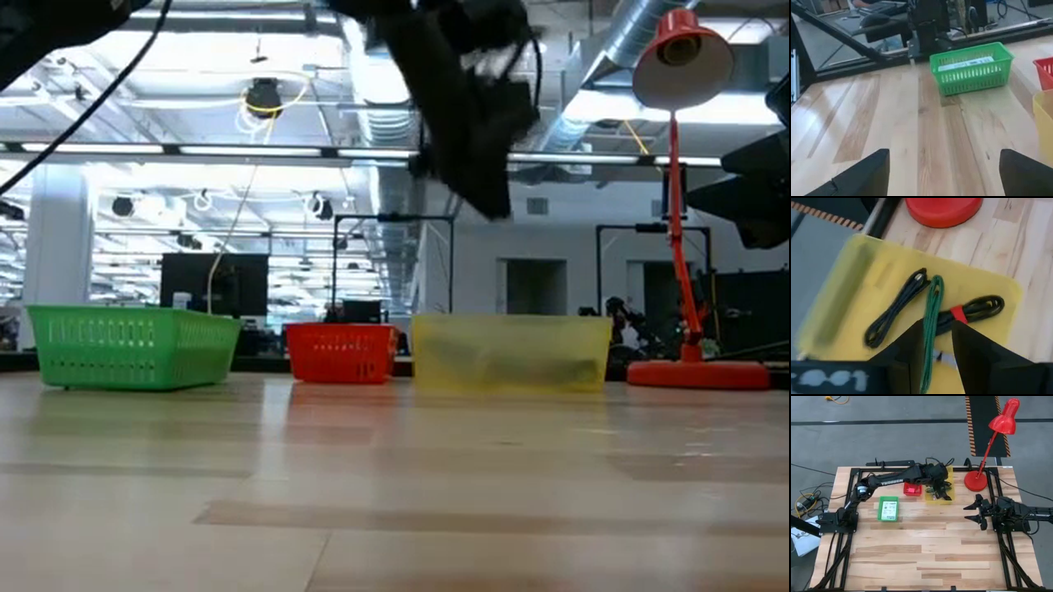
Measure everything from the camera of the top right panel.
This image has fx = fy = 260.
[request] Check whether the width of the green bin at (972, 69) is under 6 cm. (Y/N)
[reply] N
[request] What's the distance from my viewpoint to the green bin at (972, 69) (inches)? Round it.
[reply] Approx. 19 in
